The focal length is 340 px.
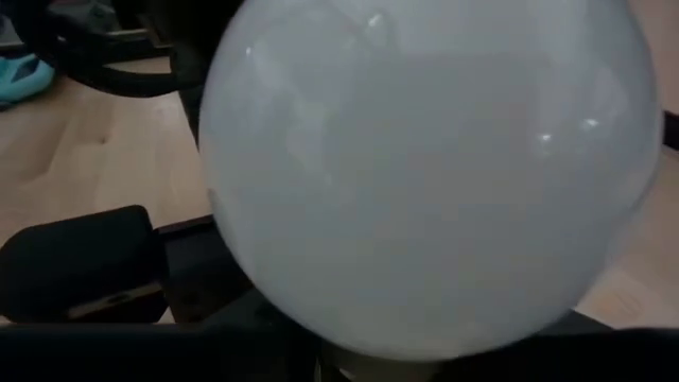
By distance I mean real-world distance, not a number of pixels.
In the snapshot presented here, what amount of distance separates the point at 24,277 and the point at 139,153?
9.49 inches

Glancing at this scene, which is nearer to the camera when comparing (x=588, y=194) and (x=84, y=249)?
(x=588, y=194)

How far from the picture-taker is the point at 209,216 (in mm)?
126

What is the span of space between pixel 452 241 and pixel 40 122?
0.456 metres

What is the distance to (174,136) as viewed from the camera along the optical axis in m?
0.333

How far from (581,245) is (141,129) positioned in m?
0.380

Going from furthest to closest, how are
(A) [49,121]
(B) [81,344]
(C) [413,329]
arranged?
1. (A) [49,121]
2. (C) [413,329]
3. (B) [81,344]

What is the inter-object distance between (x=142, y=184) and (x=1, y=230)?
91mm

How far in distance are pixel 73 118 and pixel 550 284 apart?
45.2 centimetres

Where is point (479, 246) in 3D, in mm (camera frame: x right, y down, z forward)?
(21, 8, 53)

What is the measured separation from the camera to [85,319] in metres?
0.112

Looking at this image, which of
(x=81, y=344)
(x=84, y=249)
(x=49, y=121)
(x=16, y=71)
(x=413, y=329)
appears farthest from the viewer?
(x=16, y=71)

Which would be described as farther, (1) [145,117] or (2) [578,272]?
(1) [145,117]

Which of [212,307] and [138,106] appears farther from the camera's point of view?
[138,106]

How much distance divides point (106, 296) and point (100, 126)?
0.311 metres

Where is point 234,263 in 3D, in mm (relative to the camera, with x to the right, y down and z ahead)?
(-36, 24, 116)

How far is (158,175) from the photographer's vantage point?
285 mm

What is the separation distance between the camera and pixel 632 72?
54 mm

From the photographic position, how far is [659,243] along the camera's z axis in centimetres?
22.2

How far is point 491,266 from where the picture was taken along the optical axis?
54 millimetres

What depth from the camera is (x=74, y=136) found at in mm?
334

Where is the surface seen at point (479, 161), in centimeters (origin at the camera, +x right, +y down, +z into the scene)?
(2.0, -0.5, 5.1)

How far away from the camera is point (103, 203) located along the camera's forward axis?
260mm
